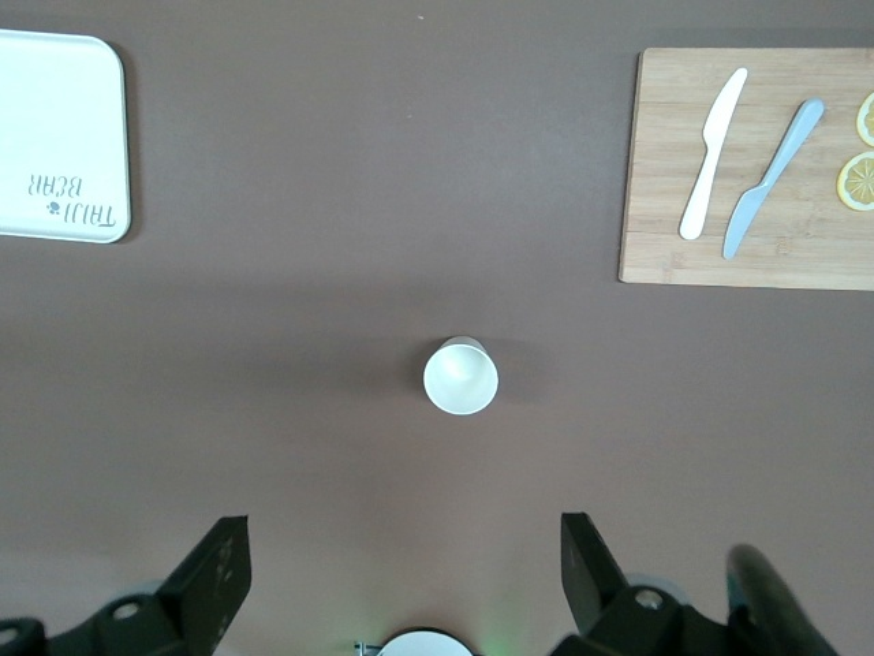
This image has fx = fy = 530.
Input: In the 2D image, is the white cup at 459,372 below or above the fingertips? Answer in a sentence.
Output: In the 2D image, the white cup at 459,372 is above the fingertips.
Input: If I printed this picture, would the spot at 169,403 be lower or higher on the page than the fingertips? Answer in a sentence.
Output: The spot at 169,403 is higher in the picture.
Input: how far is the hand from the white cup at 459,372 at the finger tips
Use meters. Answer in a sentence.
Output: From the fingertips, the distance to the white cup at 459,372 comes to 0.45 m.
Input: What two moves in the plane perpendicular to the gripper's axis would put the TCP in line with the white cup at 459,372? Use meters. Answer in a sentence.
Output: The in-plane displacement from the gripper axis to the white cup at 459,372 amounts to 0.04 m to the right and 0.04 m down.
